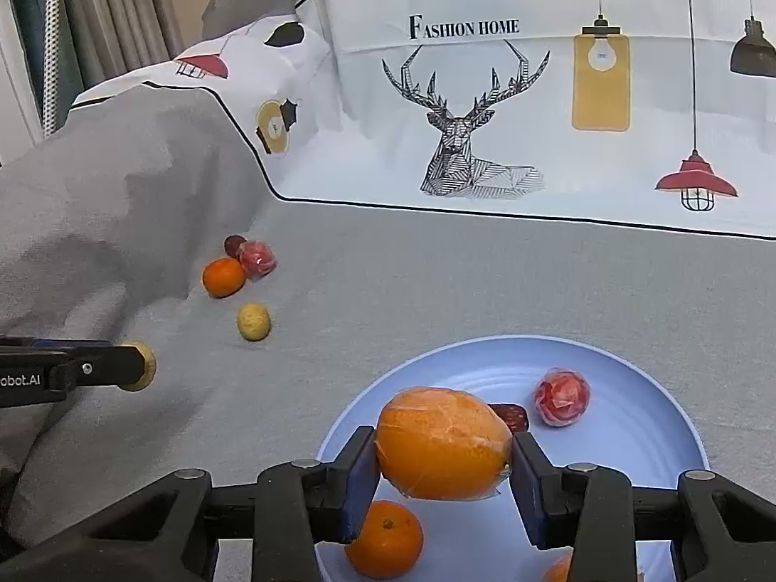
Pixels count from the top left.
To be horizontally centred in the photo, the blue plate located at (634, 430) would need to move left.
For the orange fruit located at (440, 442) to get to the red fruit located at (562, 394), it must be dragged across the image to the right.
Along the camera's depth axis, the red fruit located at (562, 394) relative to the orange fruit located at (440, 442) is farther.
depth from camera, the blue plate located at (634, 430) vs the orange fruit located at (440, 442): farther
